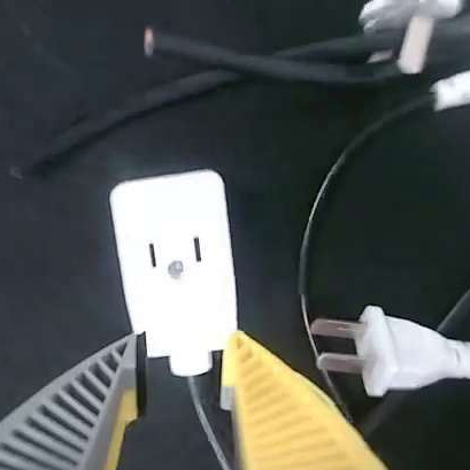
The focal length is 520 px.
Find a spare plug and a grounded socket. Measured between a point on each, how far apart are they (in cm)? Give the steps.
Spare plug: pixel (399, 353), depth ≈ 14.4 cm
Grounded socket: pixel (172, 252), depth ≈ 14.1 cm
Gap in the image plane ≈ 6.8 cm
Depth gap = 14.4 − 14.1 = 0.3 cm
Straight-line distance = √(gap in the image plane² + depth gap²) = √(6.8² + 0.3²) = 6.8 cm
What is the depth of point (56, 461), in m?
0.088
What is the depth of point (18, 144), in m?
0.159
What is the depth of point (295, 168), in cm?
15.5
